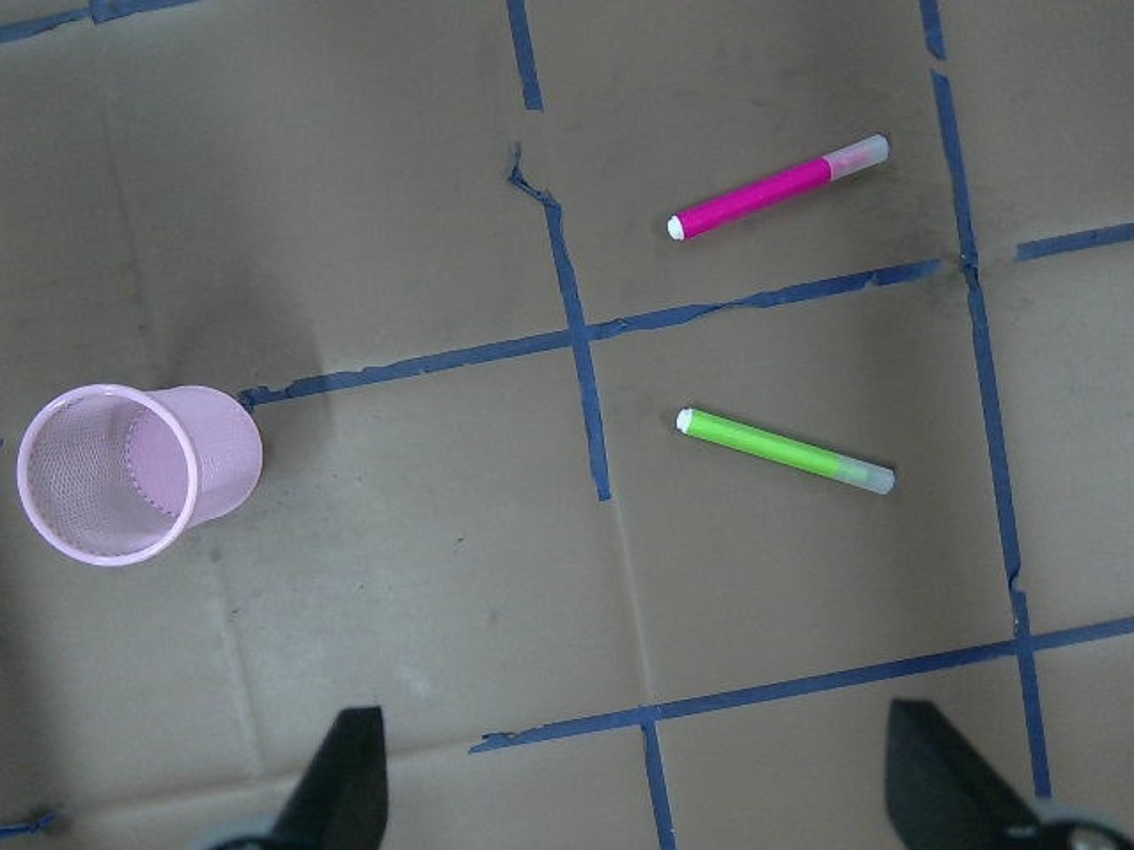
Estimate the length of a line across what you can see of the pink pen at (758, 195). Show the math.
Real size: about 13.6 cm
Opposite edges: (669, 231), (887, 144)
Size in the image = sqrt((887 - 669)^2 + (231 - 144)^2) = 235 px
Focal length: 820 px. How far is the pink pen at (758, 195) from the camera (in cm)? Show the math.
Depth = focal length * real size / size in the image = 820 * 13.6 / 235 = 47.5 cm
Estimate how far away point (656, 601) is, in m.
0.507
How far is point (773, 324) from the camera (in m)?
0.494
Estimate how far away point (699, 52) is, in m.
0.481
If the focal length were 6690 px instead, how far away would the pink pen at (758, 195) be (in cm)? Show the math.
Depth = focal length * real size / size in the image = 6690 * 13.6 / 235 = 387.2 cm
